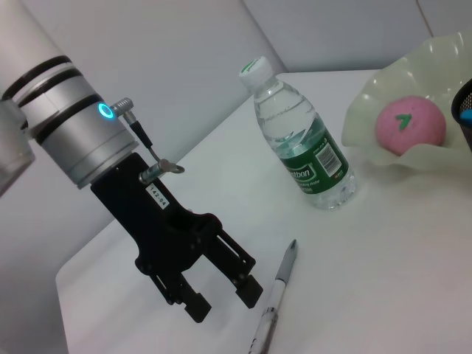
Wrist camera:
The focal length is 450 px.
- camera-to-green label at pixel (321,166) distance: 458 mm
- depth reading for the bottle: 440 mm
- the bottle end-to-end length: 180 mm
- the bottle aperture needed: 58 mm
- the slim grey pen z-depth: 396 mm
